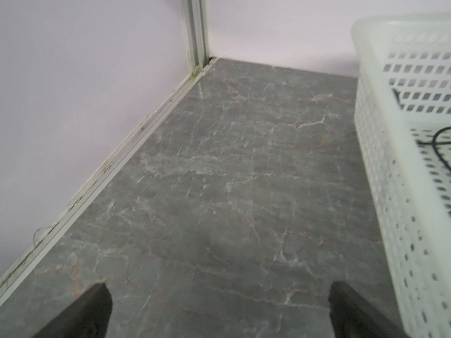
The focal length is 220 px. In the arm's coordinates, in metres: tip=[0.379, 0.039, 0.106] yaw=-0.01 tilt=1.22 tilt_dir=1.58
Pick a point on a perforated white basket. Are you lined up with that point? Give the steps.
Perforated white basket: at (449, 60)
Spot straight below the gripper: (220, 337)
Gap right in the picture: about 0.257 m
Gap up in the picture: about 0.214 m
Picture right, in the arm's axes = (cos(yaw), sin(yaw)) = (cos(-0.01), sin(-0.01)) = (1.000, -0.010)
Picture up, in the arm's axes = (-sin(yaw), cos(yaw)) = (0.010, 1.000)
Move = gap right * picture right + gap up * picture up = 0.257 * (1.000, -0.010) + 0.214 * (0.010, 1.000) = (0.259, 0.211) m
Target = tip + move = (0.379, 0.039) + (0.259, 0.211) = (0.638, 0.250) m
Length of the move = sqrt(0.259^2 + 0.211^2) = 0.334 m
Lined up (within 0.02 m)? 0.334 >= 0.02, so no
